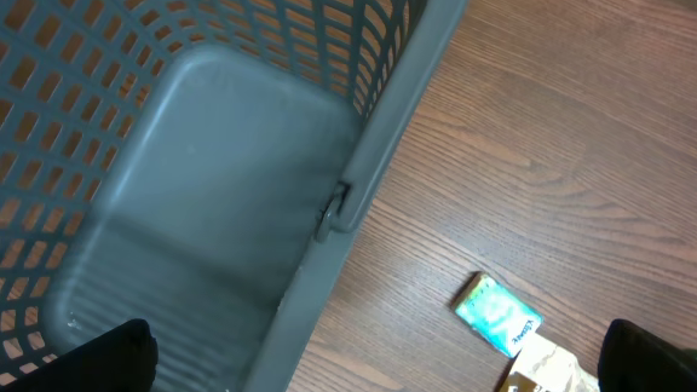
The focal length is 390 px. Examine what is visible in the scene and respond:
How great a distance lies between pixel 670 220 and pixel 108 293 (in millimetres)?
613

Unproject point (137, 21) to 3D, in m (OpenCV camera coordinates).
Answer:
(-0.192, -0.159, 0.362)

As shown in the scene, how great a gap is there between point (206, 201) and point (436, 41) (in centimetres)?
32.7

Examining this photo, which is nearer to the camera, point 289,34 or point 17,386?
point 17,386

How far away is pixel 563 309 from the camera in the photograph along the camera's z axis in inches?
16.29

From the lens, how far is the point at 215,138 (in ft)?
1.419

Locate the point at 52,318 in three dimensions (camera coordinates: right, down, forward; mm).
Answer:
(-303, 126, 400)

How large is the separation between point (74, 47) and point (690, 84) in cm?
62.3

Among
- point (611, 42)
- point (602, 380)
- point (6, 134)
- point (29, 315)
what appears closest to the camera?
point (602, 380)

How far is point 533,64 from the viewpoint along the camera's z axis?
0.454 meters

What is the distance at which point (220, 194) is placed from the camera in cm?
42.4

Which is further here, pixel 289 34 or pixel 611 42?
pixel 611 42

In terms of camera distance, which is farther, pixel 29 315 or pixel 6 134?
pixel 29 315

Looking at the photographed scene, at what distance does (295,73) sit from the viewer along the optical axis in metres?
0.427

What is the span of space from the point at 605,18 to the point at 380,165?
0.460 meters

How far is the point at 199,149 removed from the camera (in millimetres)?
431

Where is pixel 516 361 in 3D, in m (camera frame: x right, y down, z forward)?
(0.173, 0.170, 0.396)

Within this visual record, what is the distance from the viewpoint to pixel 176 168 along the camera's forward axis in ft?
1.407

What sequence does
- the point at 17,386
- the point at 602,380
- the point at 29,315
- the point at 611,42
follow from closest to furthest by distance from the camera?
the point at 17,386 < the point at 602,380 < the point at 29,315 < the point at 611,42

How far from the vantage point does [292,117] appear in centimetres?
43.3

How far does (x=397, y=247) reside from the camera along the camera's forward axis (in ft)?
1.412

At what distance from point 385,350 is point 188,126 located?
32.4 cm

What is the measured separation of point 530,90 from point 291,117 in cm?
27.5
